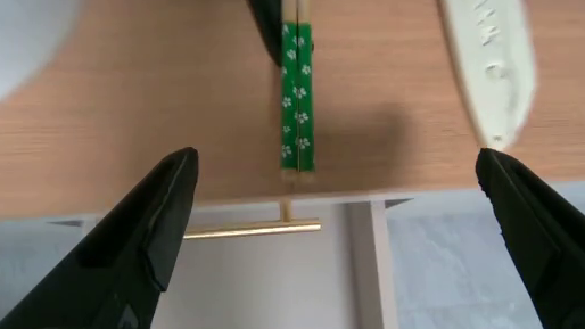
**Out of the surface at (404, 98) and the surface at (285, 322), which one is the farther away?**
surface at (285, 322)

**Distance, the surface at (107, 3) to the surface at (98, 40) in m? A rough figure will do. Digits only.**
0.02

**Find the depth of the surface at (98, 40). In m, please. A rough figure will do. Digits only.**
0.21

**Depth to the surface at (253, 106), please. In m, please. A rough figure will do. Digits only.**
0.20

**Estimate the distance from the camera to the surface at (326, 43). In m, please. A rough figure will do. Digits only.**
0.22

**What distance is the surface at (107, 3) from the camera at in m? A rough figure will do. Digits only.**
0.21

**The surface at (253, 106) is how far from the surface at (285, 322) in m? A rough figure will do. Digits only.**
0.45

